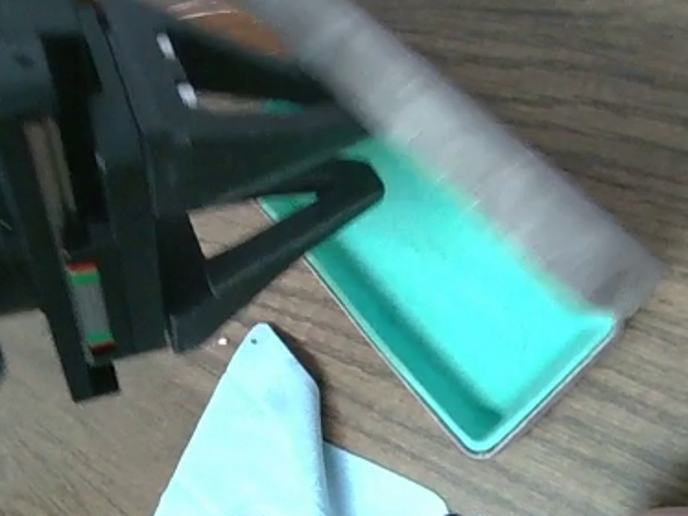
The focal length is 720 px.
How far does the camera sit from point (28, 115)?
13.4 cm

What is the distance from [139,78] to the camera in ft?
0.537

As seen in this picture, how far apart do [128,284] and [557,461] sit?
14.9cm

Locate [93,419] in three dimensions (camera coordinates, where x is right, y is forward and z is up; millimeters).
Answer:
(-127, 360, -82)

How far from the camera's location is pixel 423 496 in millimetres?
256

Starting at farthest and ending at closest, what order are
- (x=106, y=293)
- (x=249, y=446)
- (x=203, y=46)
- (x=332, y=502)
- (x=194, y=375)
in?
(x=194, y=375) > (x=249, y=446) > (x=332, y=502) > (x=203, y=46) > (x=106, y=293)

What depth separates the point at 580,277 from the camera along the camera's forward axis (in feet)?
0.533

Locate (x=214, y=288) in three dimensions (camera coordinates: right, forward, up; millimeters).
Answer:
(-34, 192, -8)

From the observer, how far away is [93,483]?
356 millimetres

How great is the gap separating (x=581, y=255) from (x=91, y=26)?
126mm

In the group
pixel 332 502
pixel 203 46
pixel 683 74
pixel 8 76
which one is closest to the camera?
pixel 8 76

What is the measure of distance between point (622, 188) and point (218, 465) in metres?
0.199

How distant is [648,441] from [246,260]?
0.440ft

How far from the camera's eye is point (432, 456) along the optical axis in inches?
10.11

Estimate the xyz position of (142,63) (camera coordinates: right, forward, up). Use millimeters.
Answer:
(-47, 169, 45)

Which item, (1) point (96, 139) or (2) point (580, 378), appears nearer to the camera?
(1) point (96, 139)

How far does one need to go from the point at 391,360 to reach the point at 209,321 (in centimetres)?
8.1

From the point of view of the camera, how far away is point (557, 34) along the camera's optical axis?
24.9 cm

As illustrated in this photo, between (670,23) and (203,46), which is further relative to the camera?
(670,23)

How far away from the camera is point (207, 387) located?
1.049 feet

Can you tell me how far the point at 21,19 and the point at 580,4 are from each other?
17.8 centimetres

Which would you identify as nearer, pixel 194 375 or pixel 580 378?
pixel 580 378

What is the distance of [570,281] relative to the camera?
0.534 ft
